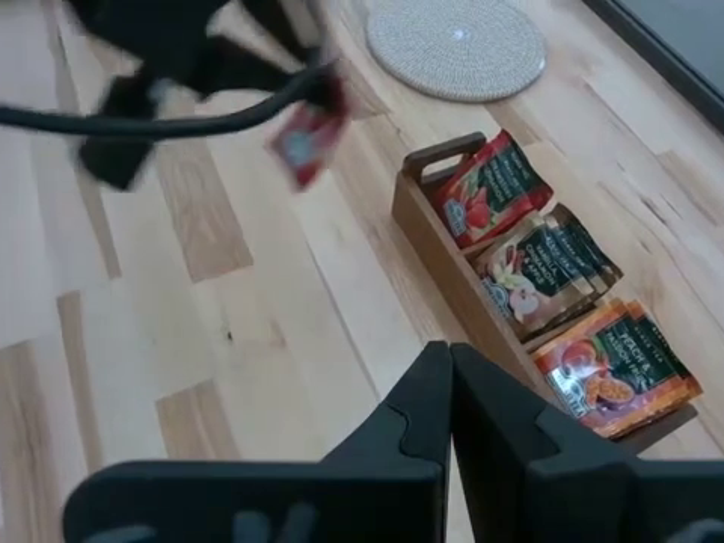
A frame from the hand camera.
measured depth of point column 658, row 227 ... 41 centimeters.
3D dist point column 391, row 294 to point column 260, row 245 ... 11 centimeters.
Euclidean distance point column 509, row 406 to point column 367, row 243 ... 32 centimeters.
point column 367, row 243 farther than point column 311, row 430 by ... 8 centimeters.
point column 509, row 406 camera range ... 7 centimeters.
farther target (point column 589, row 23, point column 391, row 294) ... Point column 589, row 23.
